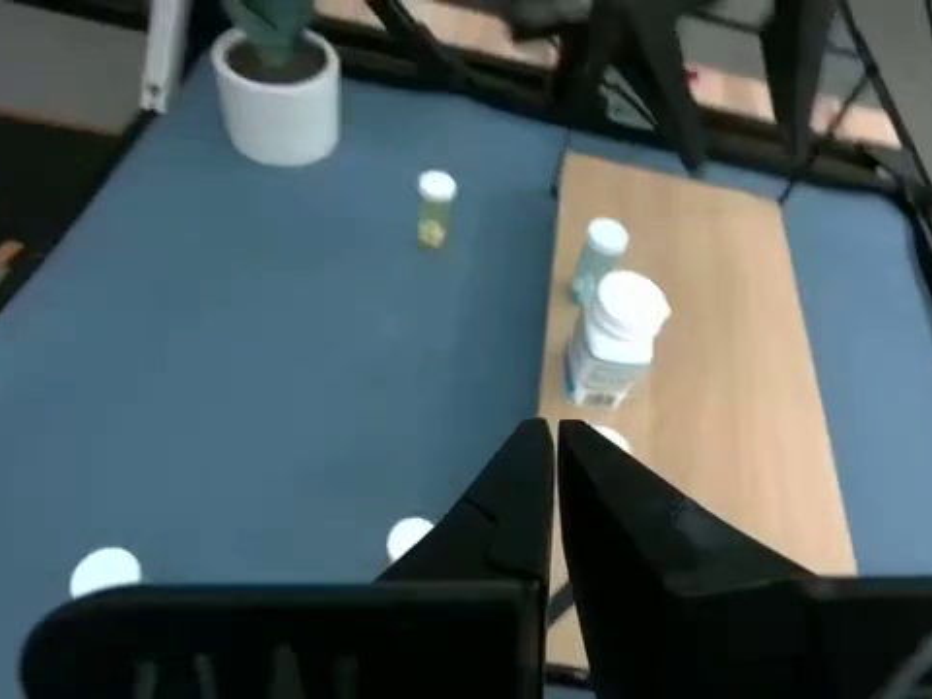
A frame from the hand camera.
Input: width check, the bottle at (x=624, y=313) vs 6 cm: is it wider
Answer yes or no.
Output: no
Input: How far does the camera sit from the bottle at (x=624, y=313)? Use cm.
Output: 33.5 cm
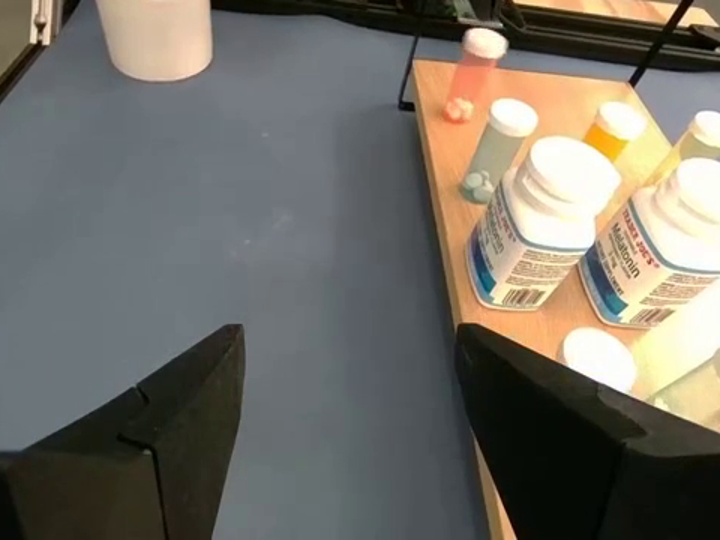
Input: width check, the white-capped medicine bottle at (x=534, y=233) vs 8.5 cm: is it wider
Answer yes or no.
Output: no
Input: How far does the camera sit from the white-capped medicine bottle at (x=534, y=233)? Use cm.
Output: 21.8 cm
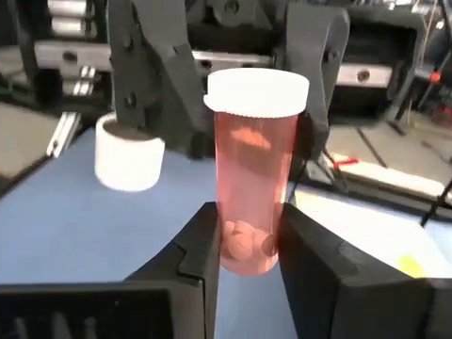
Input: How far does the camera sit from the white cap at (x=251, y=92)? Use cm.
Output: 7.1 cm
